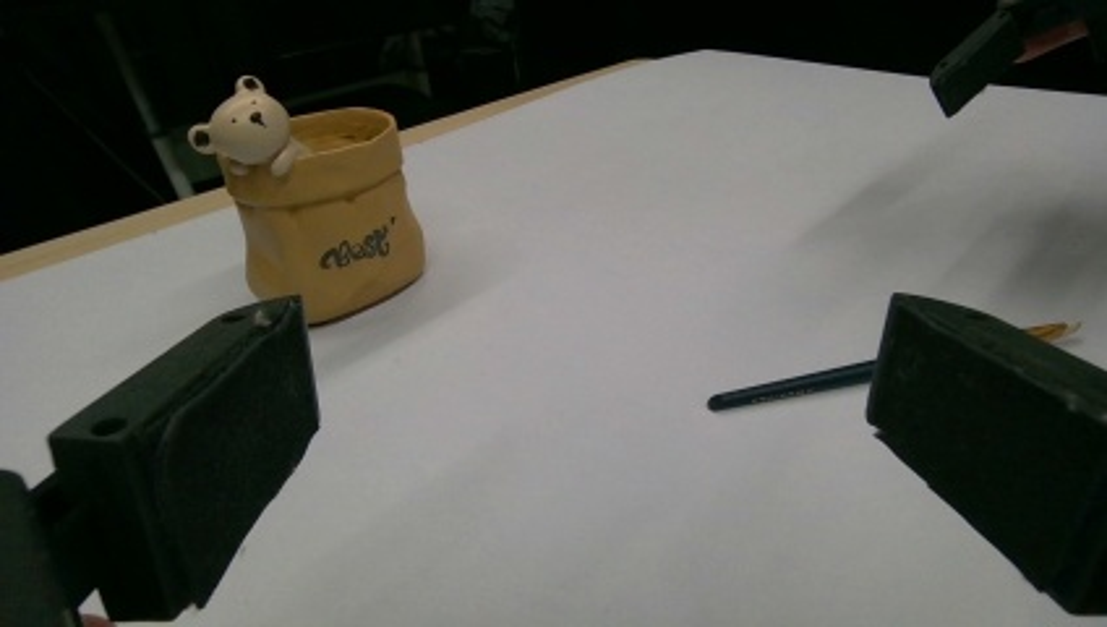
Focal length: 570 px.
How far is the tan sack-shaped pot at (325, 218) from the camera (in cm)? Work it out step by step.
Physical span ≈ 9.3 cm
Edge pixels: (280, 103), (363, 306)
Span in the image = sqrt((363 - 280)^2 + (306 - 103)^2) = 219 px
Distance from the camera = focal length * physical span / span in the image = 570 * 9.3 / 219 = 24.2 cm
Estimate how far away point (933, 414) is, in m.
0.08
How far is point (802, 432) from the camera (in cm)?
19.6
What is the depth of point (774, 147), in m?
0.40
